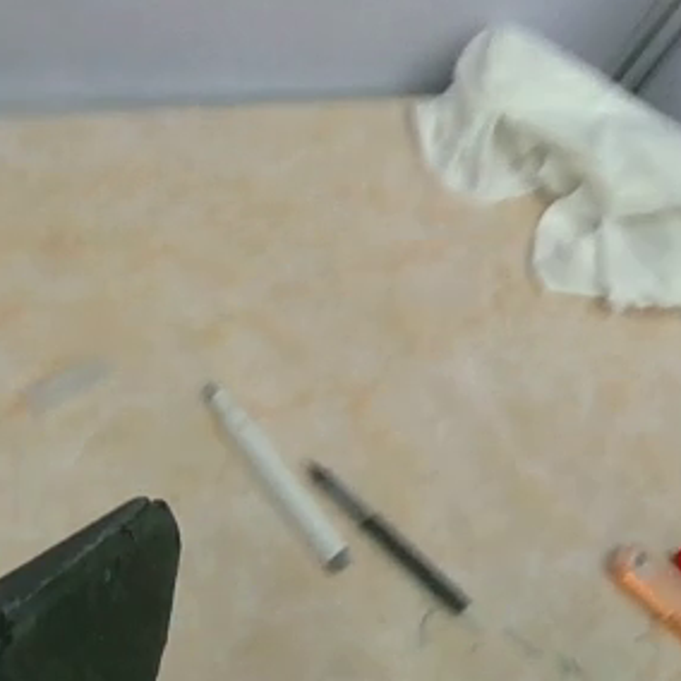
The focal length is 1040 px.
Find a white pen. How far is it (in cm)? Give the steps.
Position in the image: (288, 495)
Edges: (206, 385), (343, 567)
Apparent size = sqrt((343 - 206)^2 + (567 - 385)^2) = 228 px
True size ≈ 11.3 cm
Depth = focal length * true size / apparent size = 1040 * 11.3 / 228 = 51.5 cm
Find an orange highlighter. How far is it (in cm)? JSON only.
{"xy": [641, 574], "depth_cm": 57.8}
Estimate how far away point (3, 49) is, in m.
0.55
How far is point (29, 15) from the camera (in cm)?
53.7
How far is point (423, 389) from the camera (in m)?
0.59
